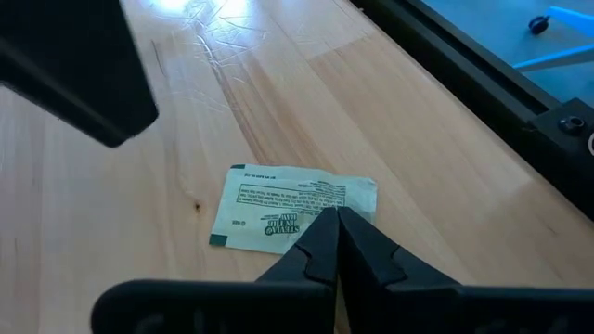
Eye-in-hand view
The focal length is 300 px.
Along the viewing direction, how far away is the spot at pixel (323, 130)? 12.1 cm from the camera.
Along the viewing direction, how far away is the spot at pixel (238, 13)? 17.0 cm from the camera.
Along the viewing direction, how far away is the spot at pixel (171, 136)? 13.4 cm from the camera.
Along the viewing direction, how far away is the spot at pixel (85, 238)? 11.3 cm from the camera.
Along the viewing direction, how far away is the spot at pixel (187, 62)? 15.5 cm from the camera.
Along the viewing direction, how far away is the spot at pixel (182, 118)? 13.9 cm from the camera.
